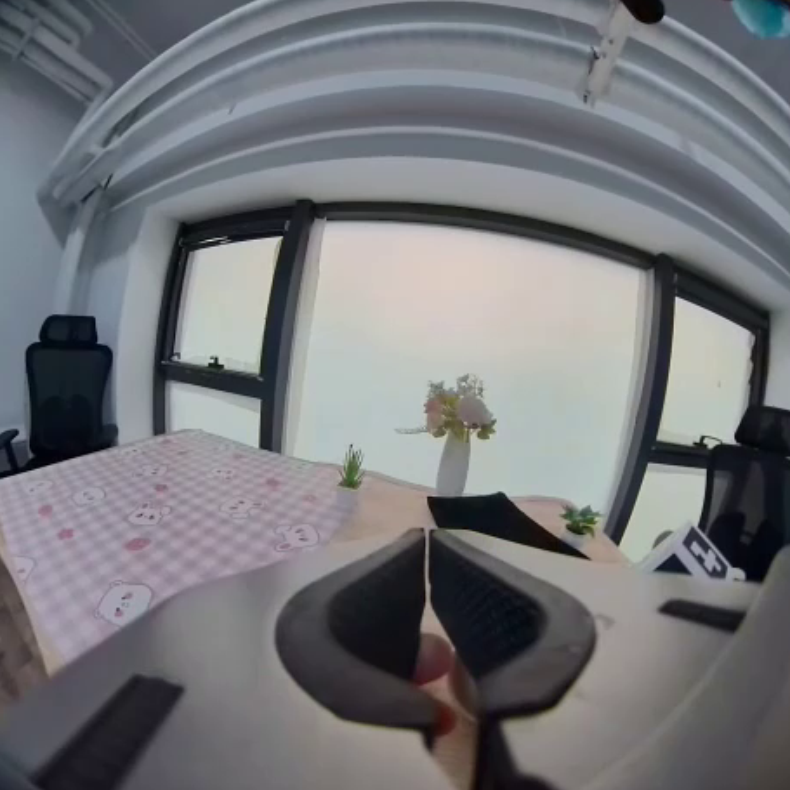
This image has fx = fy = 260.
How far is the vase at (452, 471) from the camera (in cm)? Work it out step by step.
Actual size ≈ 14.7 cm
Edges: (448, 495), (458, 438)
Size in pixels = √((458 − 448)² + (495 − 438)²) = 58 px
Distance = focal length × actual size / size in pixels = 260 × 14.7 / 58 = 65.9 cm
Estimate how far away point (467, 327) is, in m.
1.074
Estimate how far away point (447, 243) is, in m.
1.046
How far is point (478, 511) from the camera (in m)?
0.608
